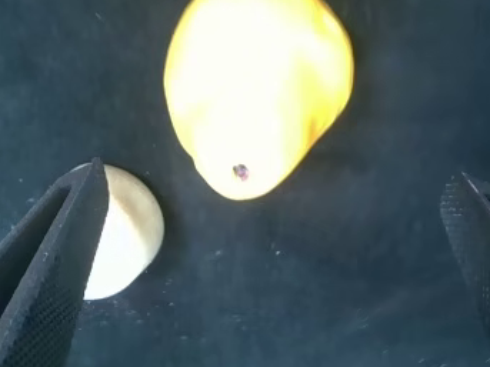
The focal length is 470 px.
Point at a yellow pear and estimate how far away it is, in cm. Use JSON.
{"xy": [260, 56], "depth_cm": 13.9}
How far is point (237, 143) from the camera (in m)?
0.129
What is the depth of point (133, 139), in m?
0.210
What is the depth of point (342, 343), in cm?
26.7
